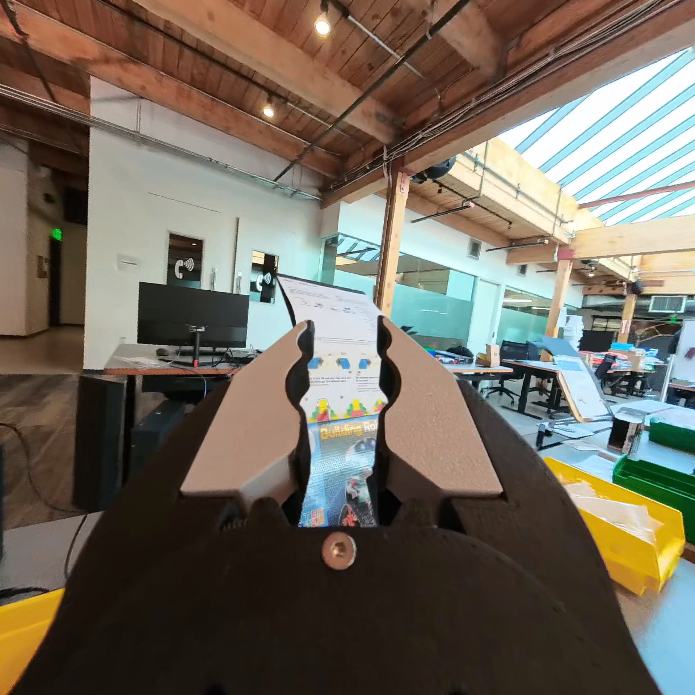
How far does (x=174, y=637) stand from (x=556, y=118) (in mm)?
6140

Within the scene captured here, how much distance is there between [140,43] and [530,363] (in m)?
5.992

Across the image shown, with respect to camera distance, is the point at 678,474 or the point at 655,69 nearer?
the point at 678,474

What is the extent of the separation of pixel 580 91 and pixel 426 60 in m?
1.299

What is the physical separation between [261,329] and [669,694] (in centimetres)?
484.1

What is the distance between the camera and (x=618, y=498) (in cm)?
65.9

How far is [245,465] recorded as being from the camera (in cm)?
6.8

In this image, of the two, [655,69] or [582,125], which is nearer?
[655,69]

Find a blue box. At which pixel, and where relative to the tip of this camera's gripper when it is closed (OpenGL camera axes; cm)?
(342, 470), offset (-0.8, -22.7, -35.4)

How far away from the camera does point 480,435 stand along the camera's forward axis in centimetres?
7.5

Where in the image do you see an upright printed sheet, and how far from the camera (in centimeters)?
(338, 323), 67.7 centimeters

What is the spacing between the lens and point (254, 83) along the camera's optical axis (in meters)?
3.084

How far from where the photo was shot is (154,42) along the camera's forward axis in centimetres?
276.0

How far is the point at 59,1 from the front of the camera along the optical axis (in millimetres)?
2476

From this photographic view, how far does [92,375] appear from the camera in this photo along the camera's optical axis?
3.604m

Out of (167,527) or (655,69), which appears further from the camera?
(655,69)

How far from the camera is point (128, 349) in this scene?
179.2cm

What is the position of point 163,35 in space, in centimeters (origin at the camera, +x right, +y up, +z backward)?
(-167.6, 284.9, -266.1)

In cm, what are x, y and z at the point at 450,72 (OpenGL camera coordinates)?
(94.3, 252.2, -267.9)
